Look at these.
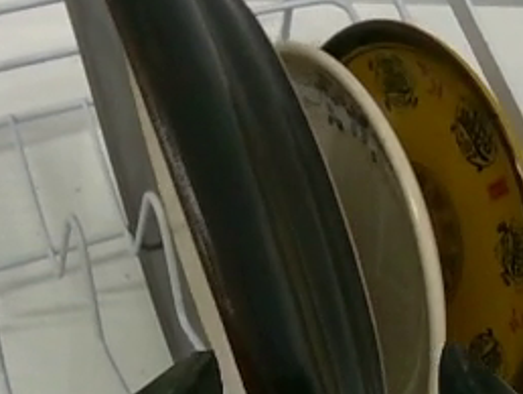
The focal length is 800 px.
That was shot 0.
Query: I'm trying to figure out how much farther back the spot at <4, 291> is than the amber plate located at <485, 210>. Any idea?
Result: 100mm.
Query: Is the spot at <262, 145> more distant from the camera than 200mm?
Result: No.
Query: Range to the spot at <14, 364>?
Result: 323mm.
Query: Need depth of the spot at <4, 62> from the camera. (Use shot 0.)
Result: 377mm.
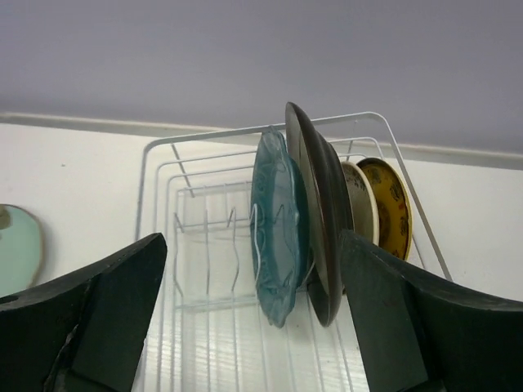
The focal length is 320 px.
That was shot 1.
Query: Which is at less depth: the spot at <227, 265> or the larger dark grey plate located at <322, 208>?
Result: The larger dark grey plate located at <322, 208>.
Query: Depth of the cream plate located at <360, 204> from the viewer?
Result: 320mm.
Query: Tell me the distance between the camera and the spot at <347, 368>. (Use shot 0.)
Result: 137mm.
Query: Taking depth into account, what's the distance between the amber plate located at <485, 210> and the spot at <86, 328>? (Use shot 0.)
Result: 175mm.
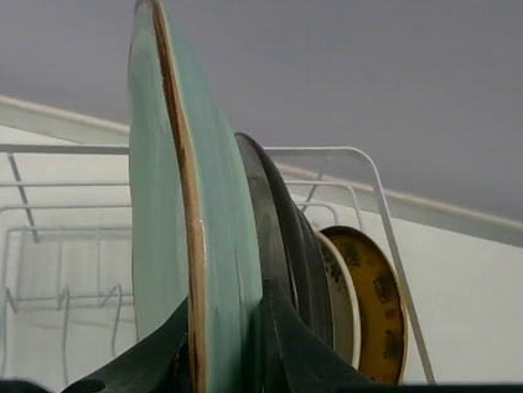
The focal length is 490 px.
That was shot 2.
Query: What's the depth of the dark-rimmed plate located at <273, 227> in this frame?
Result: 222mm.
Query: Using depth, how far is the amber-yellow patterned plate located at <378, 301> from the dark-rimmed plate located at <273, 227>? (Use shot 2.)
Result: 140mm.
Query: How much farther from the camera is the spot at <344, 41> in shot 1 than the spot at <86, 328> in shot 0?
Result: 62mm.
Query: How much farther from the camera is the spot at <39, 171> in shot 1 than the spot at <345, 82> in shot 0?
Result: 310mm.
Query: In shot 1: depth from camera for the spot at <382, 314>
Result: 96mm.
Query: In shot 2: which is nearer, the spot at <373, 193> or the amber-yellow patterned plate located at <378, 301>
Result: The amber-yellow patterned plate located at <378, 301>.
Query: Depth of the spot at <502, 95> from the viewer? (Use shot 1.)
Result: 422mm.
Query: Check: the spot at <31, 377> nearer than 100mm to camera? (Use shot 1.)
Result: Yes.
